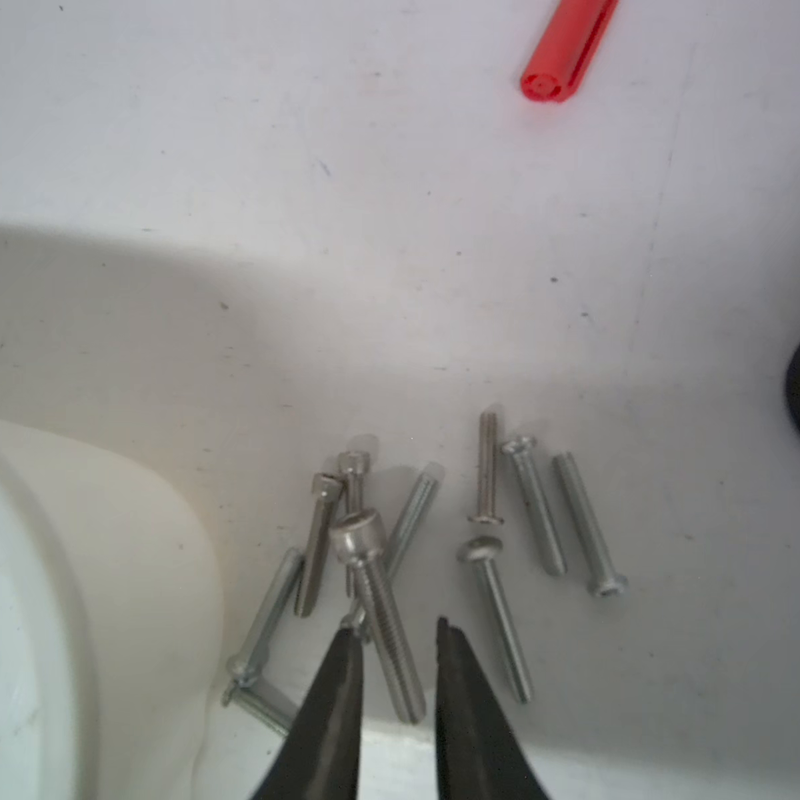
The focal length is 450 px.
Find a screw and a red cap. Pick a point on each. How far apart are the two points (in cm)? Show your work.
Screw: at (361, 531), depth ≈ 11.3 cm
Red cap: at (575, 31), depth ≈ 11.8 cm
Offset in the image plane ≈ 13.3 cm
Depth offset = 11.8 - 11.3 = 0.5 cm
Straight-line distance = √(offset in the image plane² + depth offset²) = √(13.3² + 0.5²) = 13.3 cm
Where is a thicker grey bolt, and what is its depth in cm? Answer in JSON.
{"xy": [517, 448], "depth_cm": 11.4}
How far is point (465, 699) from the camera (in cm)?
7.3
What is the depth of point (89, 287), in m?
0.136
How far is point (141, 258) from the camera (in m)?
0.135
